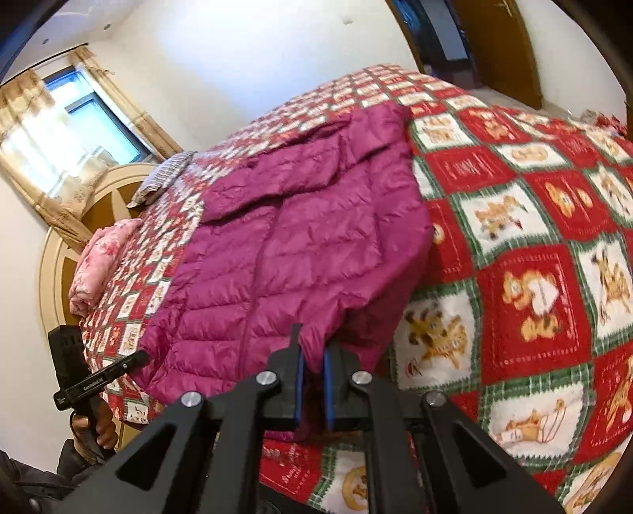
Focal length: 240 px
The range from the camera to the spot at (187, 227) is 59.2 cm.
Relative to the camera, the spot at (355, 314) sits at a depth of 11.6 cm.
Seen from the camera, the spot at (242, 375) lies at a depth of 21.6 cm.
